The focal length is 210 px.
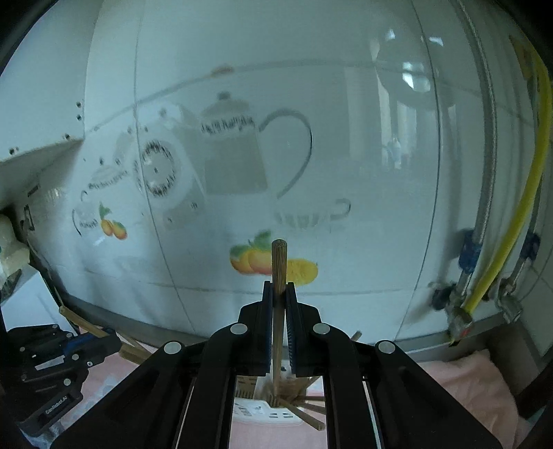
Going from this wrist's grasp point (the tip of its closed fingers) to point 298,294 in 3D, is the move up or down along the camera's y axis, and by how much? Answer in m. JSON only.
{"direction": "down", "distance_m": 0.035}

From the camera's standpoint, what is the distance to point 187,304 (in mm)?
288

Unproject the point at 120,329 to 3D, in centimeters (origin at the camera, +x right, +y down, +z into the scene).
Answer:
(-33.7, 20.6, 33.6)

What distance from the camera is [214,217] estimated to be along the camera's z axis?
0.221 metres

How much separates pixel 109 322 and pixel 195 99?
48.6 centimetres

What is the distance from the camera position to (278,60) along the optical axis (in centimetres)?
14.6

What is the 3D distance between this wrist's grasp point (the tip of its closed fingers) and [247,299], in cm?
14.8

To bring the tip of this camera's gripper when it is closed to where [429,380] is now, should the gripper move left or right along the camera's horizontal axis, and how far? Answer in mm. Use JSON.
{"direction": "right", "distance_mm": 51}

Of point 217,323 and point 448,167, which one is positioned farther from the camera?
point 217,323

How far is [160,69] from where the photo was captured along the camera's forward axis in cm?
15.5

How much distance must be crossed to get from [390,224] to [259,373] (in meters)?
0.191

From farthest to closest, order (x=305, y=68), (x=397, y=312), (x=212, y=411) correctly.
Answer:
(x=397, y=312) → (x=305, y=68) → (x=212, y=411)

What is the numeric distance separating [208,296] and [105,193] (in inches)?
8.43

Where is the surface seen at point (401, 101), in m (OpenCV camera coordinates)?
(0.117, -0.125, 0.144)

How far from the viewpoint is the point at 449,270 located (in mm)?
207

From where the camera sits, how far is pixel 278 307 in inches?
4.61

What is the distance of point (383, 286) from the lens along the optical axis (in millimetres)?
229

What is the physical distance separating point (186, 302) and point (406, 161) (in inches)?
13.14

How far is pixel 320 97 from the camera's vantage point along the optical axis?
158 mm

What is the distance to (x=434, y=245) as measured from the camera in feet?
0.648

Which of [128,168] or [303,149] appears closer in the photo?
[303,149]

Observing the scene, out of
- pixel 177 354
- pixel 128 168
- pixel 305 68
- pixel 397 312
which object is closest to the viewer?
pixel 177 354

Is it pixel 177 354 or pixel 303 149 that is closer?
pixel 177 354

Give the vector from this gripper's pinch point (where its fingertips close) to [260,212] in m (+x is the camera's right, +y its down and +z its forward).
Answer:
(-0.016, -0.058, 0.083)

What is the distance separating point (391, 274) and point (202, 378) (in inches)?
9.11

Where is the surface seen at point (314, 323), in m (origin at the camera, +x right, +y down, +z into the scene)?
(0.016, 0.038, 0.085)

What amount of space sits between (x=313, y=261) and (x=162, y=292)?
0.766 ft
